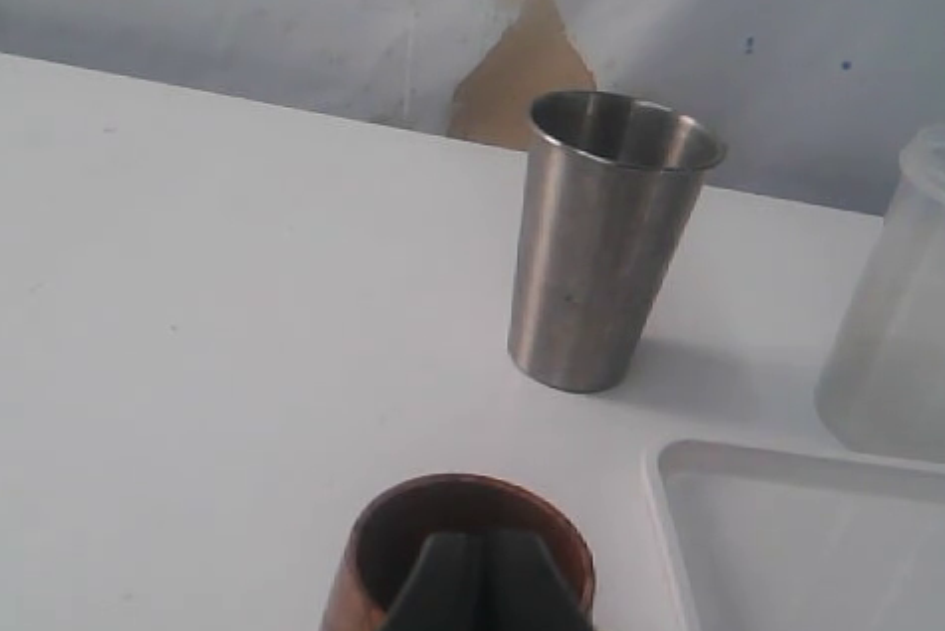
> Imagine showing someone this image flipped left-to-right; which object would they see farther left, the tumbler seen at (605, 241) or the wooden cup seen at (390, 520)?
The tumbler.
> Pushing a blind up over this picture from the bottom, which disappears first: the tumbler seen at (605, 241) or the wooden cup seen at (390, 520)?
The wooden cup.
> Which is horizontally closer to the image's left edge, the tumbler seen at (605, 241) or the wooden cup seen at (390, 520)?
The wooden cup.
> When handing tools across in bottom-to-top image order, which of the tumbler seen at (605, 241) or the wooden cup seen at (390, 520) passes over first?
The wooden cup.
